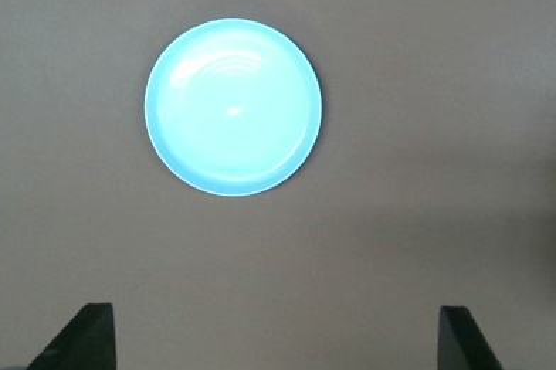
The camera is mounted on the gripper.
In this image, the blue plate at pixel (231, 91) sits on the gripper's left.
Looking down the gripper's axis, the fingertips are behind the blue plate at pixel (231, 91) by 428 millimeters.
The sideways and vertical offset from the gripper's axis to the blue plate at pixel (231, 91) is 74 millimeters to the left and 65 millimeters up.
